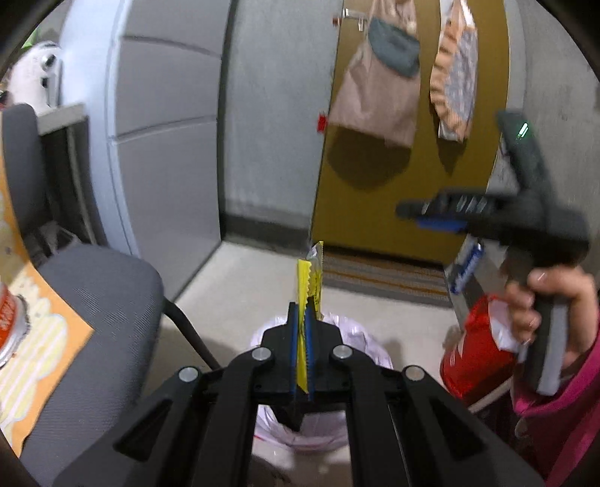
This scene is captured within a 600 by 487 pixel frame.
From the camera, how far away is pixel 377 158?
78.2 centimetres

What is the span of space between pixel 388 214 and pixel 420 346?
0.545 metres

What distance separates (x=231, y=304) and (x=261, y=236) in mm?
427

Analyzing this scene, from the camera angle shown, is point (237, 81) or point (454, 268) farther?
point (454, 268)

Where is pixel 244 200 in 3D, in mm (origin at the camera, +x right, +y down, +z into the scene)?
(-259, -250, 1058)

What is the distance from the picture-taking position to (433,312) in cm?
86.1

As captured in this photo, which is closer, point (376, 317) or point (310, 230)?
point (376, 317)

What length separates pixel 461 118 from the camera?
0.547 m

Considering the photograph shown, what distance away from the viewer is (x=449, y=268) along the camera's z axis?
1050 millimetres

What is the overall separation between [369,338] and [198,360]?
0.516 metres

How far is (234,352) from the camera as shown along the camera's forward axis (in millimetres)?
659

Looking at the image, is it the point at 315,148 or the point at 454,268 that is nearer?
the point at 315,148

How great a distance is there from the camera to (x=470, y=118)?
53.5 centimetres

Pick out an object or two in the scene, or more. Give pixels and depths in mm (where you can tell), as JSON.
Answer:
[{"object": "pink sleeve", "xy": [566, 409]}, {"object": "grey chair", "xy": [98, 289]}, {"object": "striped yellow cloth", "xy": [34, 356]}, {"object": "yellow wrapper", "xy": [305, 277]}, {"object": "red bag", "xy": [473, 352], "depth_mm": 473}, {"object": "pale pink bag", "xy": [353, 330], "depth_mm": 437}]

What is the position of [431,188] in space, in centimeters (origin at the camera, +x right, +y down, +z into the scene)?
(54.0, -26.2, 81.3)

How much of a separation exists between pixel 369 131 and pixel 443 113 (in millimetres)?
326

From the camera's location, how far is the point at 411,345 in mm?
723

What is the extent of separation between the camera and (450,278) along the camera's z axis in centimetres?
103.0
